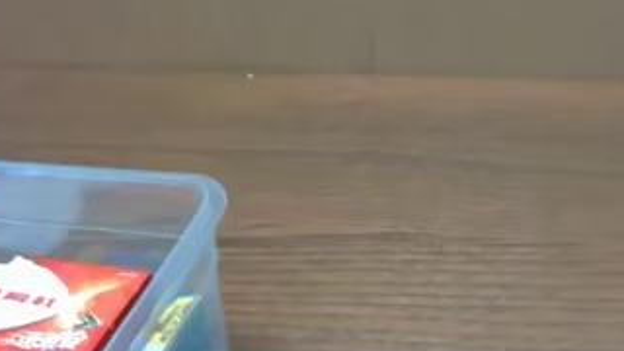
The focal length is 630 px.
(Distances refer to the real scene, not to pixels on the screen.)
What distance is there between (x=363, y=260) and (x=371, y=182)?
0.088 m

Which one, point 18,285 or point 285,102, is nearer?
point 18,285

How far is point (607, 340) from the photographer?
1.040ft

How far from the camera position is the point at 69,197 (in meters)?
0.328

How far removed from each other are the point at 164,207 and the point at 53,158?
275mm

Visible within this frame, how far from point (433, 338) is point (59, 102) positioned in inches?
18.27

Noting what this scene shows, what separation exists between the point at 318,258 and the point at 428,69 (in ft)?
0.958

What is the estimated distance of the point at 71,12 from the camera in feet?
2.248

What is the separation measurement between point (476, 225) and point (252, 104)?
26.9cm

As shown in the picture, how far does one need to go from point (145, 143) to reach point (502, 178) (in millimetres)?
298

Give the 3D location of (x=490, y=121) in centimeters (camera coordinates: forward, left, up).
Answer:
(52.9, -15.3, 4.6)

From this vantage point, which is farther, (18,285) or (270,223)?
(270,223)

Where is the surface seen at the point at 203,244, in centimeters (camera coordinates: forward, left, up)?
(27.3, 4.5, -2.9)

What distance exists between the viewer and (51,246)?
0.353 m

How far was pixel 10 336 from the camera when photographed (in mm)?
268

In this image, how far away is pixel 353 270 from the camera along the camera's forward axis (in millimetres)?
387

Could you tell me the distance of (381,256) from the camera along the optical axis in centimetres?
39.5

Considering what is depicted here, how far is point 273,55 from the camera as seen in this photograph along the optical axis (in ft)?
2.143

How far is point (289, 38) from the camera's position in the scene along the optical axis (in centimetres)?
63.9

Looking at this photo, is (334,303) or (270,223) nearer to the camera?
(334,303)

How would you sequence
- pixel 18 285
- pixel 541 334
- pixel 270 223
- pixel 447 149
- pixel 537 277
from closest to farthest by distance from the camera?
pixel 18 285, pixel 541 334, pixel 537 277, pixel 270 223, pixel 447 149

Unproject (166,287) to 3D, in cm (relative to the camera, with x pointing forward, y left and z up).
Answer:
(24.5, 5.4, -4.2)

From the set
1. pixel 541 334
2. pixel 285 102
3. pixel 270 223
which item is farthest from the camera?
pixel 285 102
